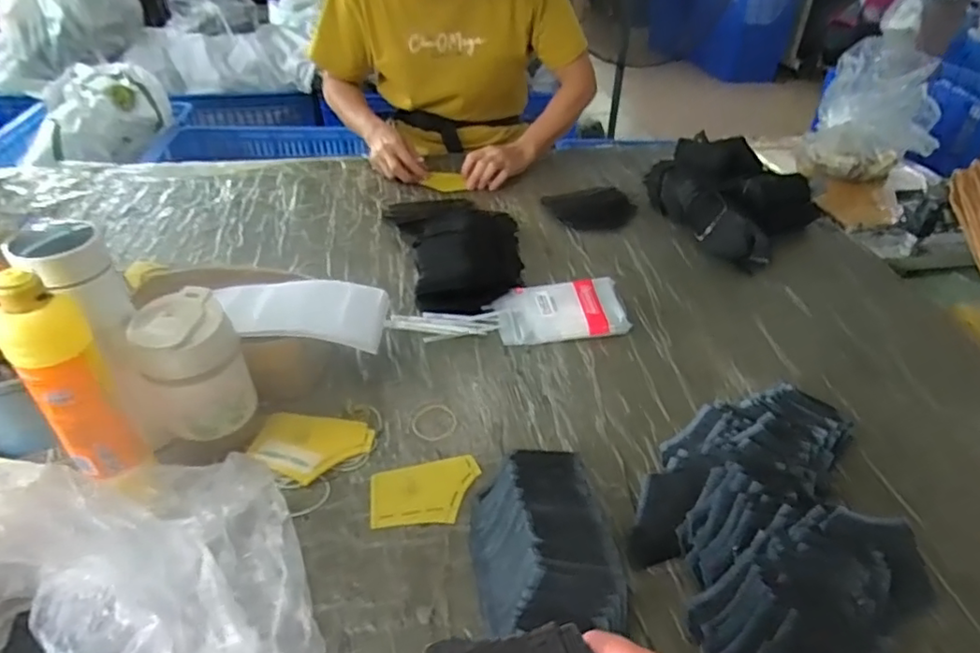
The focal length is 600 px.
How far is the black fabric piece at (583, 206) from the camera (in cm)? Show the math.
Edge pixels: (543, 206), (636, 206)
True span ≈ 16.3 cm
Span in the image = 636 − 543 = 93 px
Depth = focal length × true span / span in the image = 600 × 16.3 / 93 = 105.2 cm
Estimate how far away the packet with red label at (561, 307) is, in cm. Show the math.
Edge pixels: (497, 319), (622, 304)
True span ≈ 16.9 cm
Span in the image = √((622 − 497)² + (319 − 304)²) = 126 px
Depth = focal length × true span / span in the image = 600 × 16.9 / 126 = 80.5 cm
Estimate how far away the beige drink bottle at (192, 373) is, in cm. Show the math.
Edge pixels: (164, 295), (220, 438)
True span ≈ 14.6 cm
Span in the image = √((220 − 164)² + (438 − 295)²) = 154 px
Depth = focal length × true span / span in the image = 600 × 14.6 / 154 = 56.9 cm
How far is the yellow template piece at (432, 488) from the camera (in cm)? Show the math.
Edge pixels: (369, 481), (481, 473)
True span ≈ 10.9 cm
Span in the image = √((481 − 369)² + (481 − 473)²) = 112 px
Depth = focal length × true span / span in the image = 600 × 10.9 / 112 = 58.4 cm
